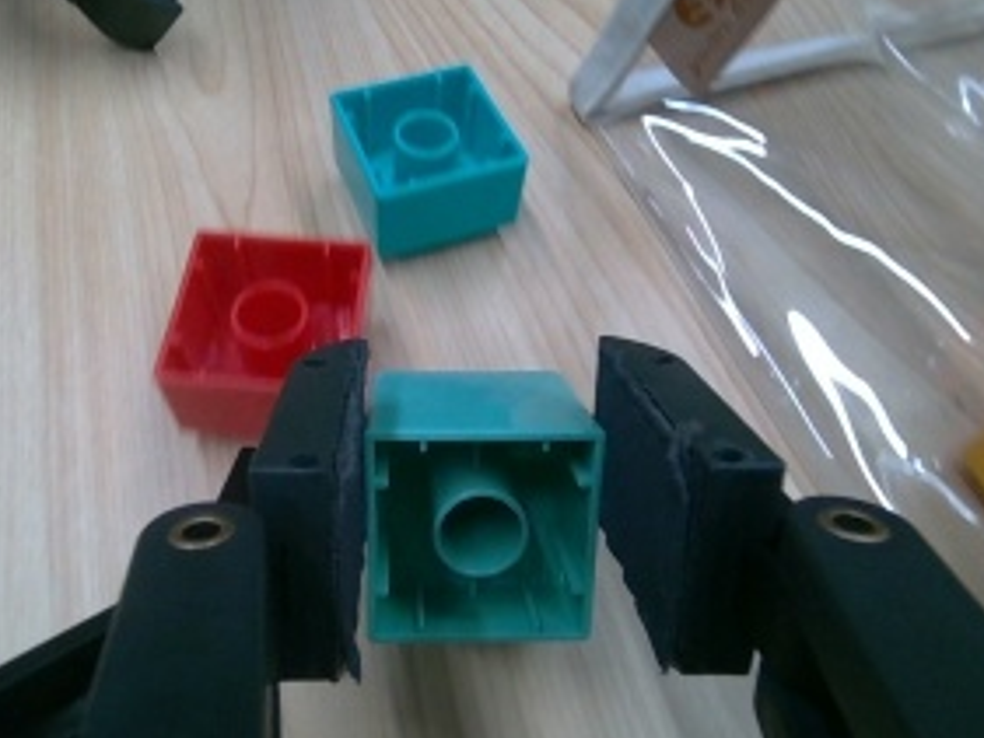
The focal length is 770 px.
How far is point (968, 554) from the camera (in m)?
0.132
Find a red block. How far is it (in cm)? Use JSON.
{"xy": [264, 330], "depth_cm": 13.4}
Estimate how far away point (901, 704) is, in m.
0.048
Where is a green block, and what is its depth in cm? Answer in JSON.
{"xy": [481, 533], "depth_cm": 8.8}
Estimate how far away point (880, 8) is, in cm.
21.6
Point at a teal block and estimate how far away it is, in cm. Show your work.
Position in the image: (428, 159)
Endpoints: (411, 76), (453, 242)
Apparent span = √((453 − 411)² + (242 − 76)²) = 171 px
Real span ≈ 3.6 cm
Distance from the camera = focal length × real span ÷ apparent span = 770 × 3.6 ÷ 171 = 16.2 cm
